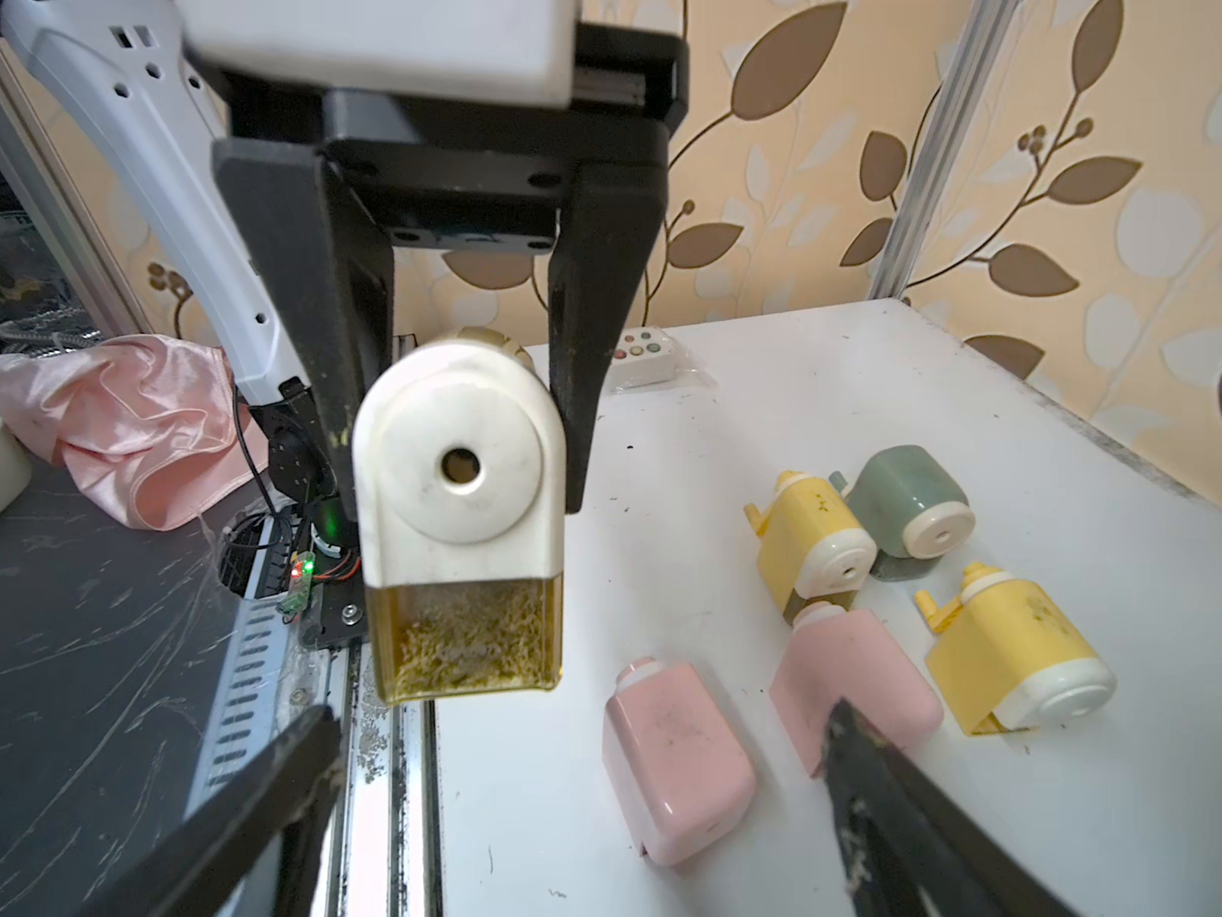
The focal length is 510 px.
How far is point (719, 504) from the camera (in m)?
0.461
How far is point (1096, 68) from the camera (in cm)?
51.7
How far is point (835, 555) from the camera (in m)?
0.327
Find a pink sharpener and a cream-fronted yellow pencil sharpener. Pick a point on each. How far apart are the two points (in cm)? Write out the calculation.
Pink sharpener: at (842, 657), depth: about 27.7 cm
Cream-fronted yellow pencil sharpener: at (1020, 673), depth: about 28.5 cm
Gap in the image plane: about 10.4 cm
Depth gap = 28.5 - 27.7 = 0.8 cm
Straight-line distance = sqrt(gap in the image plane^2 + depth gap^2) = sqrt(10.4^2 + 0.8^2) = 10.4 cm
